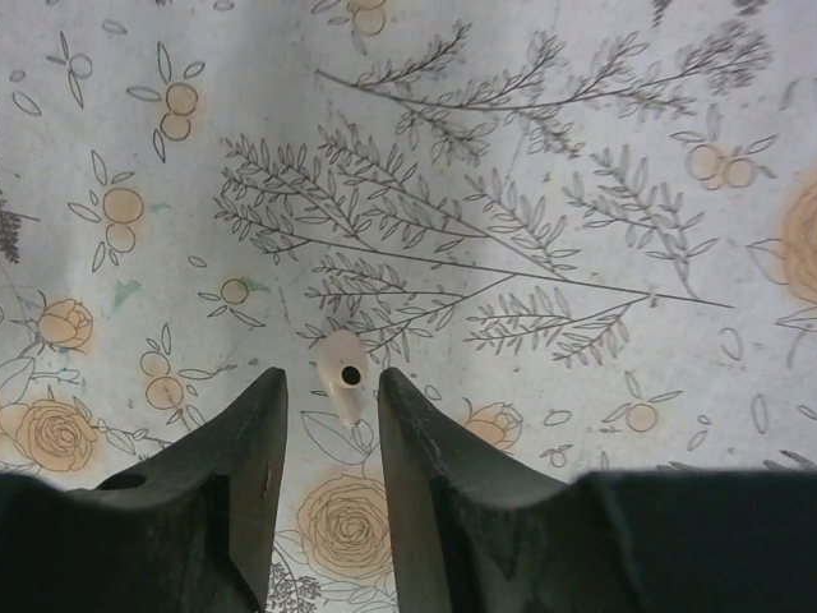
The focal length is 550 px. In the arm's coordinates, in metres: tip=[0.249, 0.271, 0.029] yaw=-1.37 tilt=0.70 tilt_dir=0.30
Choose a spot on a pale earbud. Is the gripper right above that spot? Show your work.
Pale earbud: at (342, 356)
Spot straight below the gripper: (339, 356)
Error right in the image ~ 0.001 m
Error up in the image ~ 0.000 m
Image right, in the arm's axes = (cos(yaw), sin(yaw)) = (cos(-1.37), sin(-1.37)) = (0.199, -0.980)
Image up, in the arm's axes = (-sin(yaw), cos(yaw)) = (0.980, 0.199)
Move = error right * image right + error up * image up = 0.001 * (0.199, -0.980) + 0.000 * (0.980, 0.199) = (0.000, -0.001) m
New position = tip + move = (0.249, 0.271) + (0.000, -0.001) = (0.249, 0.270) m
Length of the move = sqrt(0.000**2 + (-0.001)**2) = 0.001 m
Lined up (within 0.02 m)? 0.001 < 0.02, so yes
